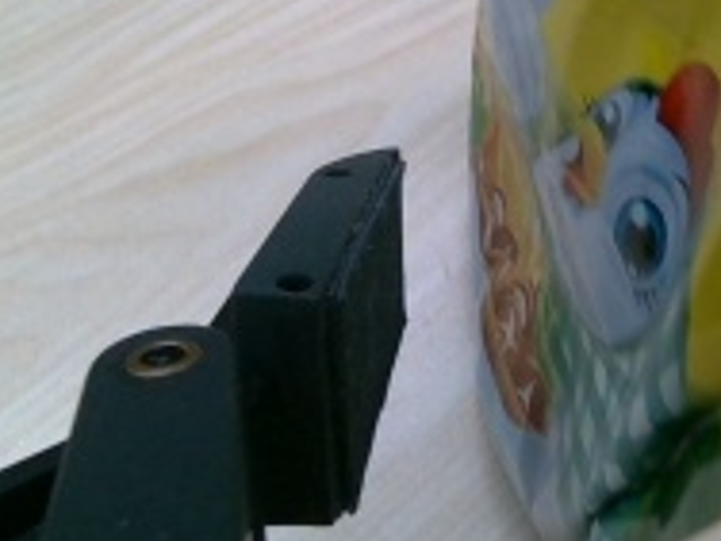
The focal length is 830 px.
1. farther from camera: the spot at pixel (101, 285) or the spot at pixel (550, 531)?
spot at pixel (101, 285)
2. From where this photo was taken, how far away is the spot at pixel (673, 36)? Report lengths in centimeters.
7.8
3. At what distance from the camera does the spot at pixel (481, 59) appear? Report lengths in centimeters.
14.8
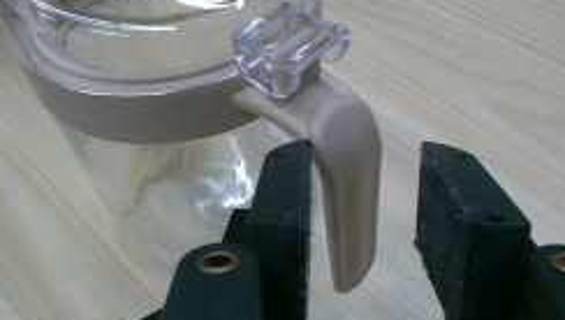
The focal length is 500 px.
4. farther from camera: the taupe handle seen at (343, 186) or the spot at pixel (406, 193)?
spot at pixel (406, 193)
5. From where this photo was taken, how far away is the spot at pixel (299, 182)? Report lengths in centimeters.
8.4
6. At what distance from the camera does the spot at pixel (86, 45) appear? Report lengths in centimeters.
11.8
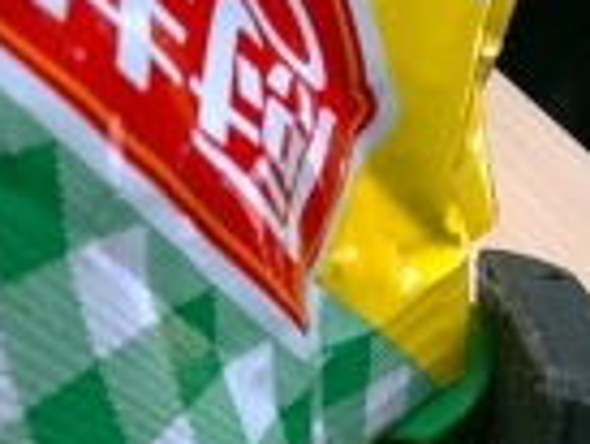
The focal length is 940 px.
7. farther from camera: the spot at pixel (523, 118) or the spot at pixel (290, 394)?
spot at pixel (523, 118)
8. From where this photo was taken, how far away is the spot at pixel (183, 252)? Report lengths in centimeters.
6.5
9. At what distance from the camera does the spot at pixel (295, 385) appear? Report lengths in centimeters.
7.9
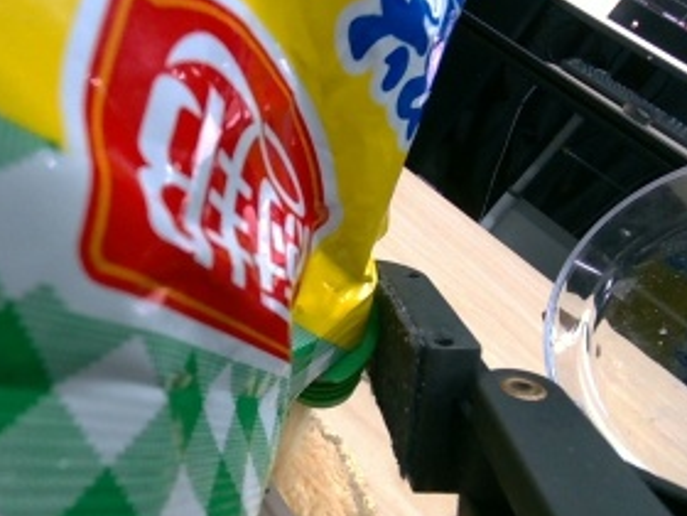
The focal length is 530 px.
10. farther from camera: the spot at pixel (604, 87) or the spot at pixel (514, 87)?
spot at pixel (514, 87)
11. From where this photo was taken, how far away is the spot at pixel (639, 121)? Report lengths in centimeters.
129.0
12. At what distance from the camera does the spot at pixel (477, 468) appear? Report lengths in centimeters.
8.1
